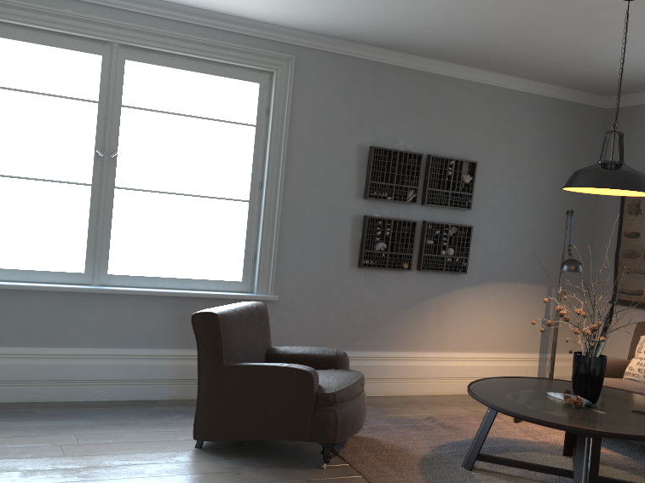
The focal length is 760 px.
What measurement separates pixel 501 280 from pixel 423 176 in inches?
47.6

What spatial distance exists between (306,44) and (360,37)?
41cm

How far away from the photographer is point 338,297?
5.92 meters

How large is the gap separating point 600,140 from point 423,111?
194 centimetres

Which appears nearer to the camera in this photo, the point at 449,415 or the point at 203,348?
the point at 203,348

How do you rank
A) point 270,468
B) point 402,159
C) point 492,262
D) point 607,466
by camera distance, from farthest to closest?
point 492,262 > point 402,159 > point 607,466 > point 270,468

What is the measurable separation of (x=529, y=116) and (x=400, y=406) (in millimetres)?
2784

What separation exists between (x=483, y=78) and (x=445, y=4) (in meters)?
1.84

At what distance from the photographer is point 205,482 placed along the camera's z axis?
377cm

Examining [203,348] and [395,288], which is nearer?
[203,348]

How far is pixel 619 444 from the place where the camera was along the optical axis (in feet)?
17.0

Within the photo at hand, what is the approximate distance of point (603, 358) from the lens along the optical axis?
13.5ft

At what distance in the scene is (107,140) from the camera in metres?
5.14

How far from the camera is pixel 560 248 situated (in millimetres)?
6850

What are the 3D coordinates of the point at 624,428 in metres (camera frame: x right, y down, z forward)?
(1.47, 0.91, 3.64)

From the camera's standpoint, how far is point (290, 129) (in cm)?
567

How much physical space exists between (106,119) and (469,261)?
3158 millimetres

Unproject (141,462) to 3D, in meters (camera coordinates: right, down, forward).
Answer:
(-0.96, 1.17, 3.99)

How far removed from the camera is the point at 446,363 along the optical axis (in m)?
6.36

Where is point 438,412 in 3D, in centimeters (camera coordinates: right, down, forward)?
(88, 130, 569)

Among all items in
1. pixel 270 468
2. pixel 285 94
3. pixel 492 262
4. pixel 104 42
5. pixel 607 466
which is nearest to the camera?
pixel 270 468

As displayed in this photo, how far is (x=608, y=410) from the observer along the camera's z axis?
4.04 m

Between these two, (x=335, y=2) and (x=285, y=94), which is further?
(x=285, y=94)
